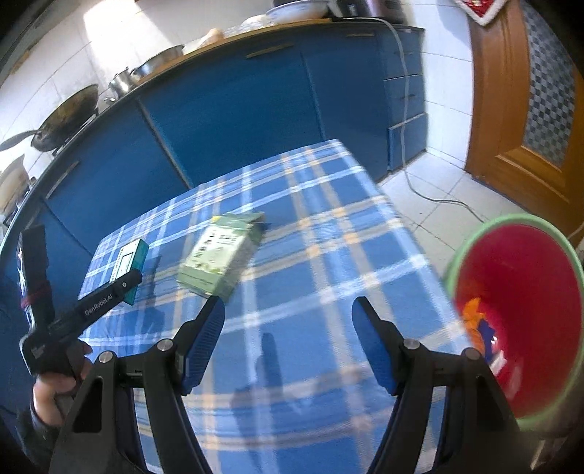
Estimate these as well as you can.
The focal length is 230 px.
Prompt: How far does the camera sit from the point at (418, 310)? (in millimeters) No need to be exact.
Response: 142

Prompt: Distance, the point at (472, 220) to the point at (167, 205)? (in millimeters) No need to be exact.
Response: 1121

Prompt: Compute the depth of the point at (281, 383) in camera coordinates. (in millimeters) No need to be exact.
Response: 138

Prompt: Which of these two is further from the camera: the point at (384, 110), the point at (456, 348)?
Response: point at (384, 110)

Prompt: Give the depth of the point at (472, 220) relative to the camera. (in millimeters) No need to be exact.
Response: 757

